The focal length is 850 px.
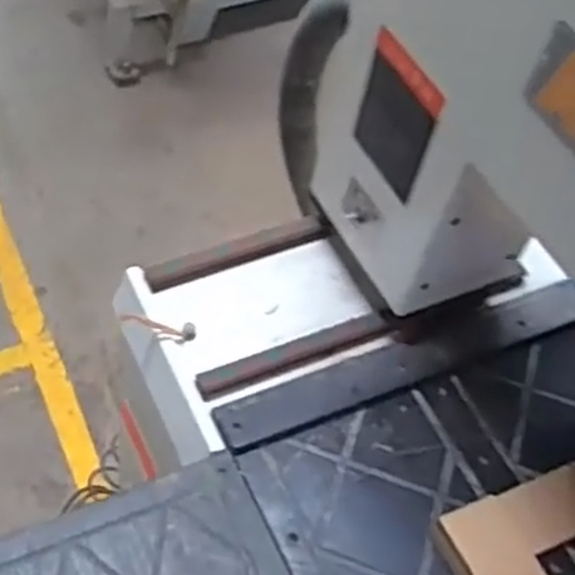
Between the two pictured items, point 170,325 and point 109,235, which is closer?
point 170,325

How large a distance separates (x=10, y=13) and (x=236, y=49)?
64.8cm

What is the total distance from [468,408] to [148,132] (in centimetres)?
140.3

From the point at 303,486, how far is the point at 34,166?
1.47 meters

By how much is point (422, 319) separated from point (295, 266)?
6.23 inches

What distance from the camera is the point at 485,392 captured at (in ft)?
3.04

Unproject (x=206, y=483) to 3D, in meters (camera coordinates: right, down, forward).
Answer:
(-0.079, 0.192, 0.822)

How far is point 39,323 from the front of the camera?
5.918ft

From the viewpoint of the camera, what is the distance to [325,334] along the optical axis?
3.121 ft

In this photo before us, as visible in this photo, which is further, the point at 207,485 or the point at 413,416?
the point at 413,416

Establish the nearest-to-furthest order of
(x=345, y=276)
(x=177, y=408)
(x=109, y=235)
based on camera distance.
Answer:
1. (x=177, y=408)
2. (x=345, y=276)
3. (x=109, y=235)

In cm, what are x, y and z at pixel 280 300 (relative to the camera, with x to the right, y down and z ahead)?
(-0.9, 1.5, 97.4)

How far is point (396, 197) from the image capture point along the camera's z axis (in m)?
0.85

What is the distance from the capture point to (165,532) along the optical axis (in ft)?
2.58

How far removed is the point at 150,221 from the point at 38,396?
19.54 inches

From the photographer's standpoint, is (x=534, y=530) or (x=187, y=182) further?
(x=187, y=182)

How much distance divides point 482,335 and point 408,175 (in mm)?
233

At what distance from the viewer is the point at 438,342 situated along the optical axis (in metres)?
0.95

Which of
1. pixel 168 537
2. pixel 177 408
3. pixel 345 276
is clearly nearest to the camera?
pixel 168 537

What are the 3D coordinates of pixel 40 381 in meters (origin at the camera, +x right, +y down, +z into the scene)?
(-0.509, 0.193, 1.705)

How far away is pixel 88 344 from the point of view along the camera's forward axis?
5.897 ft

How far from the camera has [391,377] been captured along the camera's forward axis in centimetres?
88.9

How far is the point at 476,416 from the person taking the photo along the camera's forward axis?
91.3cm
